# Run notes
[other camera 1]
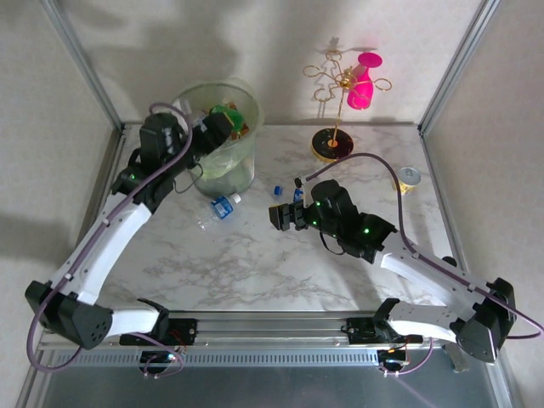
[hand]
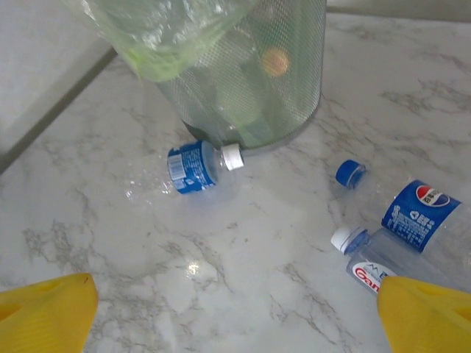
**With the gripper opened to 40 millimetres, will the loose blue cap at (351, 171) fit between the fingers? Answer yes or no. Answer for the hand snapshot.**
yes

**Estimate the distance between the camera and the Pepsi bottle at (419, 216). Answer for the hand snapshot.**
252 millimetres

